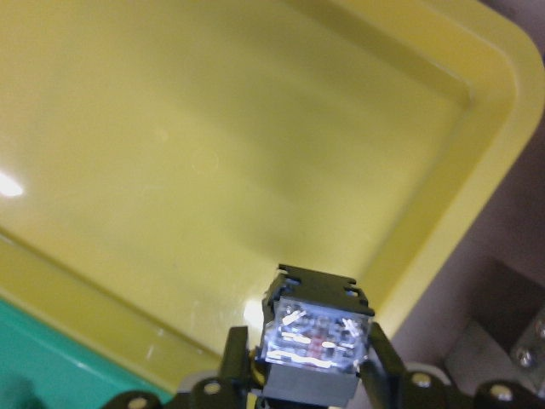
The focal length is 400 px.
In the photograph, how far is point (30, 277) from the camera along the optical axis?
245 millimetres

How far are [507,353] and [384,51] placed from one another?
6.83 inches

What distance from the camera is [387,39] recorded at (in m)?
0.212

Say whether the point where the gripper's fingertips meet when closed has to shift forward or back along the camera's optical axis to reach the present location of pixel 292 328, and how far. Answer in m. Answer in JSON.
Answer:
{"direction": "back", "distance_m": 0.032}

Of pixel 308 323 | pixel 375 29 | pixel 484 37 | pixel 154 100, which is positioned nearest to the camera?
pixel 308 323

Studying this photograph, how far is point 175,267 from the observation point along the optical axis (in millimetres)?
248

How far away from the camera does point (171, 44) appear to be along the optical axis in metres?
0.225

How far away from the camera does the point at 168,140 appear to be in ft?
0.768

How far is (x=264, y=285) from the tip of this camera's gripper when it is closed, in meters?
0.086

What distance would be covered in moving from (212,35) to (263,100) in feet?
0.151

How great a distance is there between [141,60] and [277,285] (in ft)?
0.530

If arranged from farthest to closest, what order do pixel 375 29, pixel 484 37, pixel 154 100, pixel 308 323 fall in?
pixel 154 100 > pixel 375 29 > pixel 484 37 > pixel 308 323

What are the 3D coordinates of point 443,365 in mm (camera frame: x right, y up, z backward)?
(101, -96, -235)

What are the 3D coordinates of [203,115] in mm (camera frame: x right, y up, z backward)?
(-41, 52, -230)

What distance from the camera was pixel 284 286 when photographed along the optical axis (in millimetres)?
136

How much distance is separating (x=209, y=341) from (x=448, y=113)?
19.8 cm

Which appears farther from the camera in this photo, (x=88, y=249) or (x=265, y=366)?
(x=88, y=249)

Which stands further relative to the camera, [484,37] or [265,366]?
[484,37]

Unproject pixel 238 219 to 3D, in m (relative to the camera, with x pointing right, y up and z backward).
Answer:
(-0.021, -0.009, -0.238)

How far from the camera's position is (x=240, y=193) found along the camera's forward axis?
0.234 metres

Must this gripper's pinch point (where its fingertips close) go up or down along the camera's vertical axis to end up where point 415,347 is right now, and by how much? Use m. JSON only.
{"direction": "down", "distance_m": 0.027}

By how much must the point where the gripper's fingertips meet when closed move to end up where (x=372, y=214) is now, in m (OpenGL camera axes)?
(0.045, 0.052, -0.069)

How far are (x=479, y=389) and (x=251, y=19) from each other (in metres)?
0.201

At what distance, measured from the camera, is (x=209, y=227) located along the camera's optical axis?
241 mm

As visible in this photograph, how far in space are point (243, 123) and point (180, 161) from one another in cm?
4.4

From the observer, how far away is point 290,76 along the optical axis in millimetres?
221

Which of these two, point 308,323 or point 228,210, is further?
point 228,210
